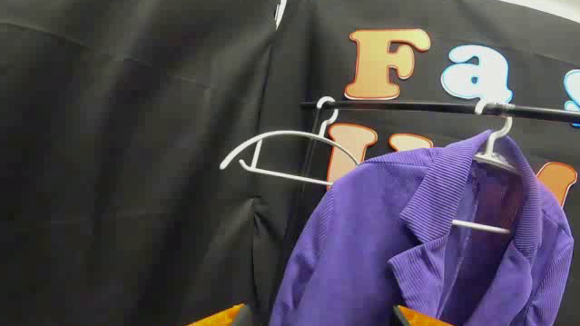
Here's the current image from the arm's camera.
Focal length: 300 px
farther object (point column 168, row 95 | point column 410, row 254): point column 168, row 95
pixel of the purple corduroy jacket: column 372, row 270
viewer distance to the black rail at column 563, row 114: 24 cm
